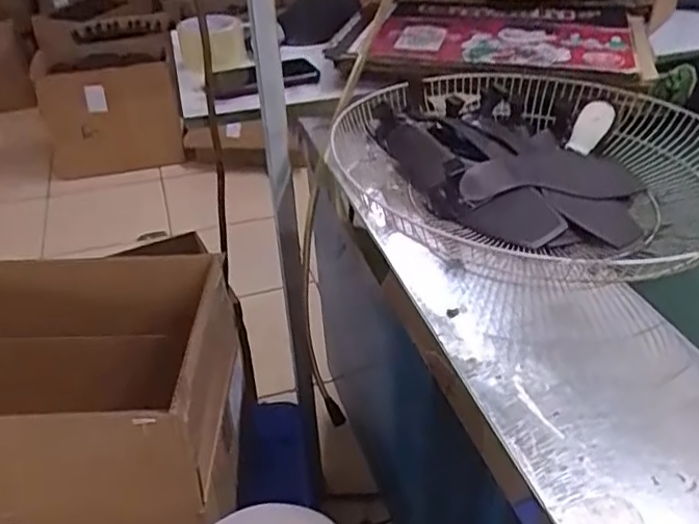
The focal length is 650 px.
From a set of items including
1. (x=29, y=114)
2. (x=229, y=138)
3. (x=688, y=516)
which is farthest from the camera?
(x=29, y=114)

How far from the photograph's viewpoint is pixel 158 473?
698 millimetres

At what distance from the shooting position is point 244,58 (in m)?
0.97

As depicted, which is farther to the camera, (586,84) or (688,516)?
(586,84)

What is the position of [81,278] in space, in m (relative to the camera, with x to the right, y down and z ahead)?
(-0.346, 0.021, 0.848)

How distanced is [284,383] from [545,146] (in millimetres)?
893

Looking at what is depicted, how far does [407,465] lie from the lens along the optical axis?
1241 millimetres

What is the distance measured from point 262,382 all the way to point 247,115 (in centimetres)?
77.4

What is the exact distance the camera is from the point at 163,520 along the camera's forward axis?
29.21 inches

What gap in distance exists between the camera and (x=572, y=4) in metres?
1.02

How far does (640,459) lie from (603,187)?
1.209ft

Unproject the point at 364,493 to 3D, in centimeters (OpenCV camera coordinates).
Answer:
(2.9, 44.6, 125.0)

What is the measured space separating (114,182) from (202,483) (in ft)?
5.43

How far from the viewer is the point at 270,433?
1.19m

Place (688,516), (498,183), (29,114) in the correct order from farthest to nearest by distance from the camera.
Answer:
(29,114) > (498,183) > (688,516)

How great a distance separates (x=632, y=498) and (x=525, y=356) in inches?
5.36

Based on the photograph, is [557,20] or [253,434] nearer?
[557,20]

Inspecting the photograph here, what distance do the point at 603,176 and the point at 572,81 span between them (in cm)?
17.0

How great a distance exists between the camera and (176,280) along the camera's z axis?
839mm

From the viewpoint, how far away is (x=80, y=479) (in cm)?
70.0

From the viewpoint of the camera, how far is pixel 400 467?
1244 millimetres

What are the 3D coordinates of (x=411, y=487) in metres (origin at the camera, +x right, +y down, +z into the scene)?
(0.119, 0.432, 1.242)
